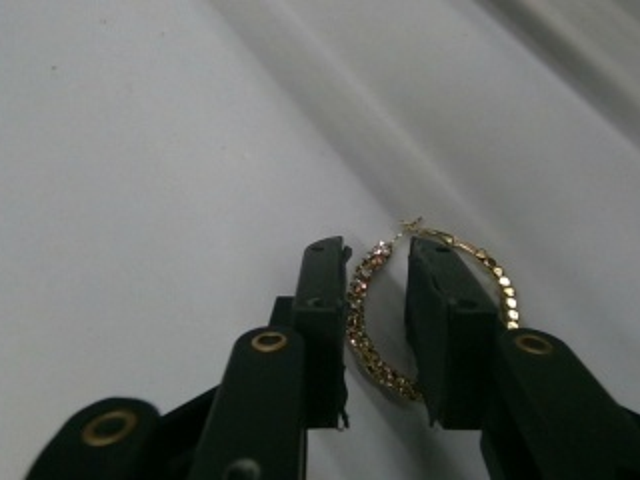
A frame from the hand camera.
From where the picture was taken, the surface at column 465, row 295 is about 7.1 centimetres away.
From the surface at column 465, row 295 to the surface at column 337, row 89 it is 8.5 centimetres.
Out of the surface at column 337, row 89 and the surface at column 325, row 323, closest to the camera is the surface at column 325, row 323.
